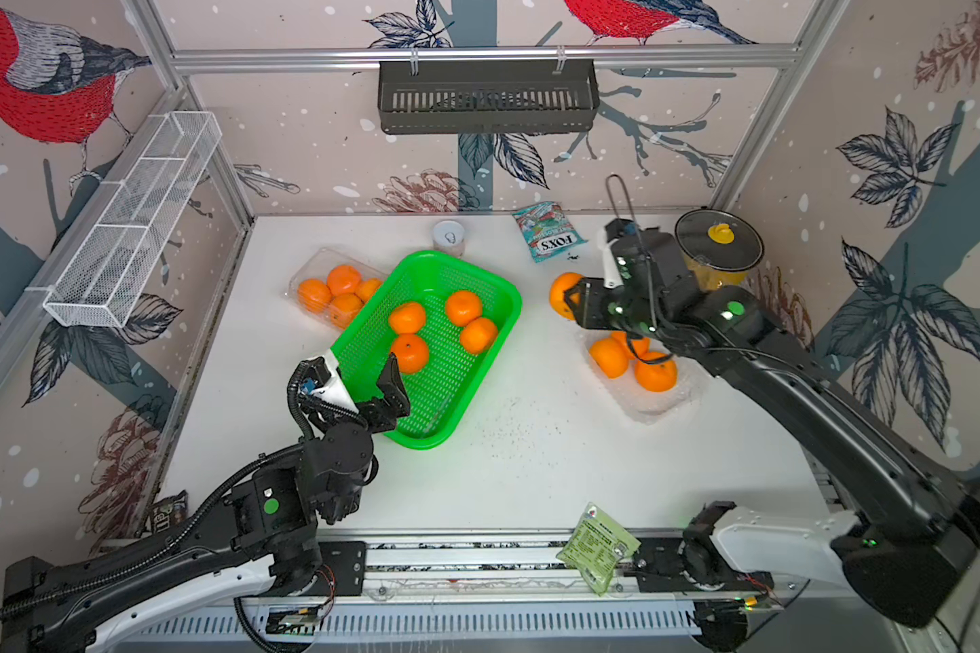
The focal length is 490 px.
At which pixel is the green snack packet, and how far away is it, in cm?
(599, 542), 76.2 cm
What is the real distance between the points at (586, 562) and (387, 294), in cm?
56.2
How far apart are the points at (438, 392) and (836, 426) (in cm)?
63.1
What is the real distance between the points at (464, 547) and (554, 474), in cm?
19.0
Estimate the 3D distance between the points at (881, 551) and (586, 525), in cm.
44.3
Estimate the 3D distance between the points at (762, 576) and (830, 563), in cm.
33.5
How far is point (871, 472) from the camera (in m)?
0.406
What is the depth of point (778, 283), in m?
1.026
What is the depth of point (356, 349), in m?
0.930
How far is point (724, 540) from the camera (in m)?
0.625
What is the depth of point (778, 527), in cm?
55.1
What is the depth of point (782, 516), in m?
0.569
